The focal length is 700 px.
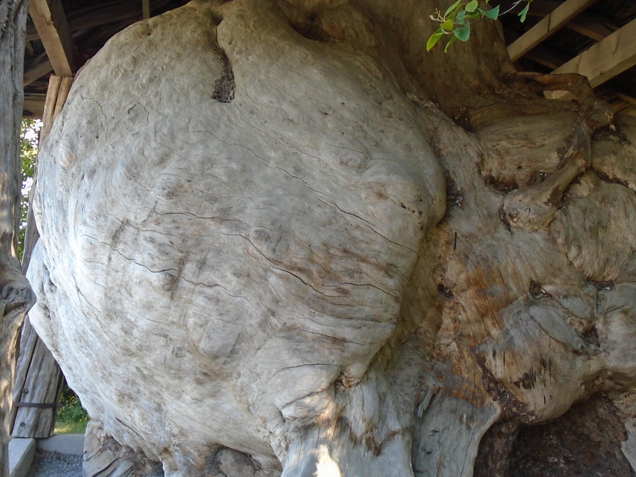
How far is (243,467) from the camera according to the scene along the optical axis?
12.5 ft

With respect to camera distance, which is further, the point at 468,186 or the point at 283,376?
the point at 468,186

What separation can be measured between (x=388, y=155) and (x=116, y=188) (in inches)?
53.9

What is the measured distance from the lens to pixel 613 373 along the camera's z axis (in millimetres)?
3888

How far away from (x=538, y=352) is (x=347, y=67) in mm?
1853

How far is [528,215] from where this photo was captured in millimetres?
3962

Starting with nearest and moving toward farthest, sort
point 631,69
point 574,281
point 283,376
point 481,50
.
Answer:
point 283,376 < point 574,281 < point 481,50 < point 631,69

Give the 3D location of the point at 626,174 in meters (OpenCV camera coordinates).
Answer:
(1.89, -0.39, 4.27)

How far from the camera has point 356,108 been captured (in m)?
3.64

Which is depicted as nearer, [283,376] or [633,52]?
[283,376]

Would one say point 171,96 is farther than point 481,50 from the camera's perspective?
No

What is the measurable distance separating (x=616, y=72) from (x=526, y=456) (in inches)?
139

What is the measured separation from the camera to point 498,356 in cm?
373

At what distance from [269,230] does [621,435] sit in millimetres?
2465

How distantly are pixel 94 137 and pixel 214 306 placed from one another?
3.86ft

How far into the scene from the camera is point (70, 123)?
3865 millimetres

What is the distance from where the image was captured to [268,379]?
3.27 metres

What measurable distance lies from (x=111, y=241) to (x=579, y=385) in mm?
2613

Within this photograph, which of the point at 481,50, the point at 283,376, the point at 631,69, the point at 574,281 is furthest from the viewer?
the point at 631,69

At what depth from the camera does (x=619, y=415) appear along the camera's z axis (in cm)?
408

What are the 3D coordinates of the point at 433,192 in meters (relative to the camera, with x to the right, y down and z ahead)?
(0.61, -0.24, 3.64)

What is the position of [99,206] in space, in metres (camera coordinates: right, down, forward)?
(-1.09, -0.16, 3.49)

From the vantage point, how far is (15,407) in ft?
17.6
